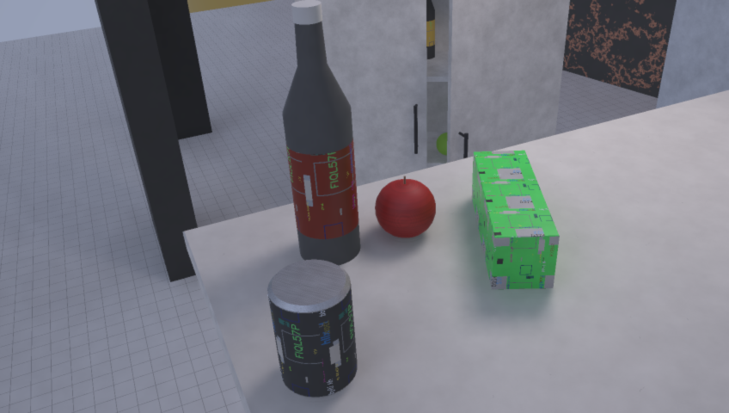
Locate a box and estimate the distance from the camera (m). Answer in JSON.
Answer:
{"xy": [513, 221], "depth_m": 0.710}

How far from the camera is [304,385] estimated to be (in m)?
0.589

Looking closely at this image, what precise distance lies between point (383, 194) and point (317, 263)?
22.2 centimetres

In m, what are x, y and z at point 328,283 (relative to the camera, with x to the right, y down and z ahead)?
(-0.031, 0.068, 0.568)

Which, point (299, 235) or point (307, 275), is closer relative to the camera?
point (307, 275)

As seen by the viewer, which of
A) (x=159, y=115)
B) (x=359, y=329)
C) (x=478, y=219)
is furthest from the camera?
(x=159, y=115)

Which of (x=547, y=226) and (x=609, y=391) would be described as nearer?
(x=609, y=391)

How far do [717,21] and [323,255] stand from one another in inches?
83.79

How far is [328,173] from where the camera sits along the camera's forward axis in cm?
71.2

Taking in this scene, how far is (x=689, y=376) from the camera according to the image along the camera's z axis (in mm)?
599

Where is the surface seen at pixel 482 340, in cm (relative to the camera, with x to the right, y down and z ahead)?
(12.0, 13.5, 65.4)

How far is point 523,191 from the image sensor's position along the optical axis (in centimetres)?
76.4

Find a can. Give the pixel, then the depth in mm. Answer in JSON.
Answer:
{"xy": [314, 327], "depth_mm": 552}

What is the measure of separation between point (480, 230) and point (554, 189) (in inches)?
6.35

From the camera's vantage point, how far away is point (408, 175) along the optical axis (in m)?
0.962

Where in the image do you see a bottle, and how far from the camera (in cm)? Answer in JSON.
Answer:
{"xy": [320, 148], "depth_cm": 69.5}

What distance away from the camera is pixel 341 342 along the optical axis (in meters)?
0.576

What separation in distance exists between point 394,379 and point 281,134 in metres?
2.387

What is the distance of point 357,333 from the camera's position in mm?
673

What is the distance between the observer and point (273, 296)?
22.01 inches
